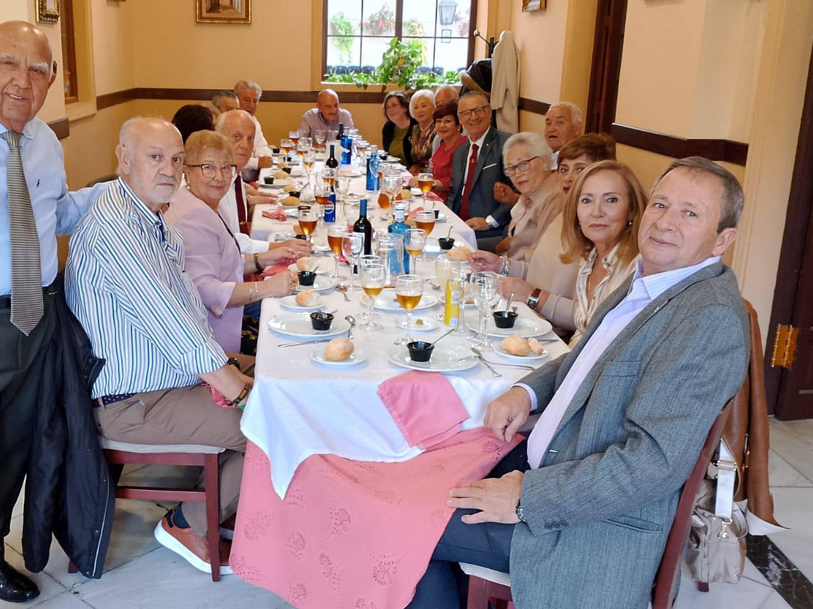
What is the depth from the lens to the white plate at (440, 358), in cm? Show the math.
Edges: (389, 359), (479, 361)
Actual span parallel to the image plane ≈ 23.6 cm
Apparent span = √((479 - 389)² + (361 - 359)²) = 90 px
Focal length ≈ 830 px
Distance = focal length × actual span / apparent span = 830 × 23.6 / 90 = 217.6 cm
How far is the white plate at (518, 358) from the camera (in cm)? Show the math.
Edges: (494, 353), (548, 353)
Actual span parallel to the image plane ≈ 14.5 cm
Apparent span = 548 - 494 = 54 px
Distance = focal length × actual span / apparent span = 830 × 14.5 / 54 = 222.9 cm
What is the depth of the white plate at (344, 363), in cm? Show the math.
Edges: (311, 357), (366, 358)
Actual span parallel to the image plane ≈ 14.3 cm
Apparent span = √((366 - 311)² + (358 - 357)²) = 55 px
Distance = focal length × actual span / apparent span = 830 × 14.3 / 55 = 215.8 cm
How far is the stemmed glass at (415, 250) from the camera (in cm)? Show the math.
Edges: (419, 228), (410, 272)
Actual span parallel to the image plane ≈ 17.4 cm
Apparent span = √((419 - 410)² + (272 - 228)²) = 45 px
Distance = focal length × actual span / apparent span = 830 × 17.4 / 45 = 320.9 cm
